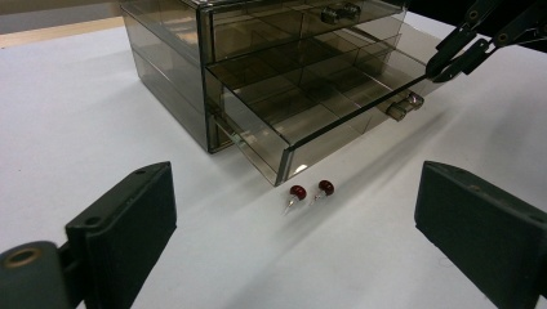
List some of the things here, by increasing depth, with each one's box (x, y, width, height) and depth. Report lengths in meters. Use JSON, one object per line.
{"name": "red earring", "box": [284, 185, 23, 30], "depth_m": 0.183}
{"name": "red earring", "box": [310, 180, 24, 25], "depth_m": 0.190}
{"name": "transparent gray drawer organizer", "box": [121, 0, 318, 185], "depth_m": 0.225}

